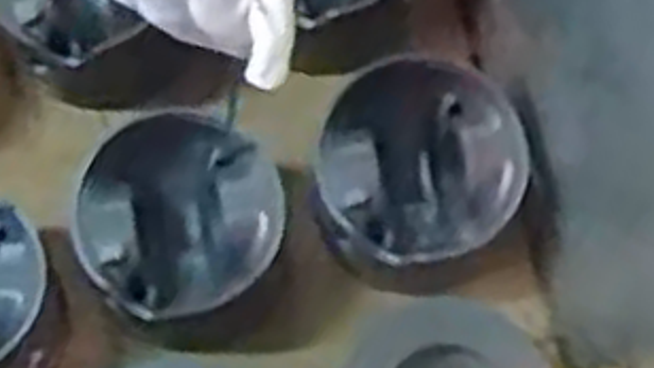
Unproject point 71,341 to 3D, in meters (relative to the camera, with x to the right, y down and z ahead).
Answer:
(-0.114, 0.070, 0.631)

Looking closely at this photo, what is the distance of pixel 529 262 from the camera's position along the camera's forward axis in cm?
65.7

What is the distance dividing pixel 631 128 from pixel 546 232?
0.127m

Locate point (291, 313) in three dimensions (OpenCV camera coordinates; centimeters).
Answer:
(-1.6, 5.8, 64.1)

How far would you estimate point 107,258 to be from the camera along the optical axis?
1.906 ft

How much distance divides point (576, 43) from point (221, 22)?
16.6 cm

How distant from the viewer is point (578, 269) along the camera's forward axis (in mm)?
610

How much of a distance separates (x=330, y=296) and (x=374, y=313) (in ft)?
0.070

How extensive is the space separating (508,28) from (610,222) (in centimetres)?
11.2

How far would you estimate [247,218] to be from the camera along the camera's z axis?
59.7 cm

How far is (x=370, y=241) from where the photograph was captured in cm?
59.3

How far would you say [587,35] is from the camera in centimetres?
53.6

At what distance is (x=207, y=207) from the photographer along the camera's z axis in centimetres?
63.2

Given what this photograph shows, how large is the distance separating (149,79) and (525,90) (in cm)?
20.0

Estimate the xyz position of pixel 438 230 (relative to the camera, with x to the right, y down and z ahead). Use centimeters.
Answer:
(4.9, 2.0, 62.8)

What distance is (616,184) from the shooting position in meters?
0.544

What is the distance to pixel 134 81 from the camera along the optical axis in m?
0.715
